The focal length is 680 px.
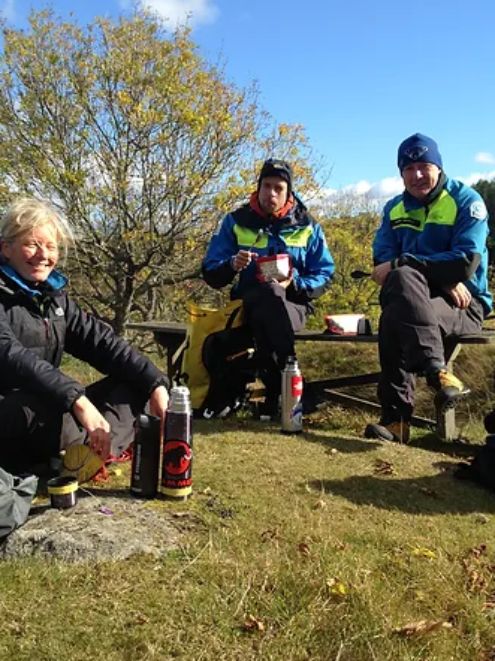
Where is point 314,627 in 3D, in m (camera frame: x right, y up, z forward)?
(0.23, -1.00, 2.30)

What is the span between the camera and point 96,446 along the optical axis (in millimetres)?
3048

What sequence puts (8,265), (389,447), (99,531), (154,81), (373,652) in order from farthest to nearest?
(154,81)
(389,447)
(8,265)
(99,531)
(373,652)

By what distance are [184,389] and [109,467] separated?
90cm

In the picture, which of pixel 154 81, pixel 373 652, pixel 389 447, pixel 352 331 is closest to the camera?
pixel 373 652

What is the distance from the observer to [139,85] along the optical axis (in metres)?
10.6

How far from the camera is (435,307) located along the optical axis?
191 inches

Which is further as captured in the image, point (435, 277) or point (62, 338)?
point (435, 277)

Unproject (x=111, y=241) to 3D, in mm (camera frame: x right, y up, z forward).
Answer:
(-2266, 1481, 11231)

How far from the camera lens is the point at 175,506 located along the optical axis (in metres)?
3.24

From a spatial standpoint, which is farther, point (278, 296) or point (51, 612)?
point (278, 296)

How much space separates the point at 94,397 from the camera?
3.72 metres

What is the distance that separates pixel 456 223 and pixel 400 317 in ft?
3.36

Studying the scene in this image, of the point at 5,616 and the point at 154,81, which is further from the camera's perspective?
the point at 154,81

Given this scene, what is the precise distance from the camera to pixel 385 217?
5.42 metres

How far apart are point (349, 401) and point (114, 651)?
4.74m

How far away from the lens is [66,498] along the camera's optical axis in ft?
10.1

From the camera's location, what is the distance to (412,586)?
2.68 metres

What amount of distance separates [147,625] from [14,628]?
17.1 inches

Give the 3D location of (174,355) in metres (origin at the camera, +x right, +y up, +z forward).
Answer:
(-0.76, -0.25, 6.99)

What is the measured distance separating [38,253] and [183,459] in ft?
4.30

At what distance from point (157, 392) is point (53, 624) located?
149 centimetres

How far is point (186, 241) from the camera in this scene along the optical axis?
11437 millimetres
